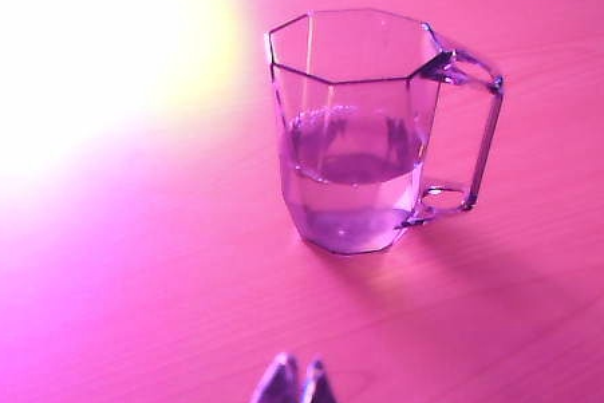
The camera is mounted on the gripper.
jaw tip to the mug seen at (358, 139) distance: 17 centimetres
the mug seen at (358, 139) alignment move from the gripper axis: right 1 centimetre, then down 5 centimetres
